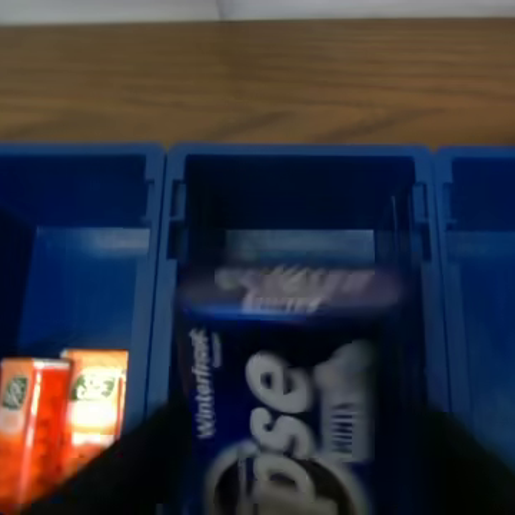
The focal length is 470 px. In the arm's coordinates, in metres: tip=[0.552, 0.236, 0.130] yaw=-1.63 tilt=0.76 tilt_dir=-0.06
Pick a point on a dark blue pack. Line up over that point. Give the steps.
Dark blue pack: pixel (293, 415)
Spot straight below the gripper: (304, 405)
Gap right in the image ≈ -0.002 m
Gap up in the image ≈ -0.001 m
Image right, in the arm's axes = (cos(yaw), sin(yaw)) = (cos(-1.63), sin(-1.63)) = (-0.059, -0.998)
Image up, in the arm's axes = (-sin(yaw), cos(yaw)) = (0.998, -0.059)
Move = gap right × image right + gap up × image up = -0.002 × (-0.059, -0.998) + (-0.001) × (0.998, -0.059) = (-0.001, 0.002) m
New position = tip + move = (0.552, 0.236) + (-0.001, 0.002) = (0.551, 0.238) m
Length of the move = √((-0.001)² + 0.002²) = 0.002 m
Lined up before the move (within 0.02 m)? 0.002 < 0.02, so yes
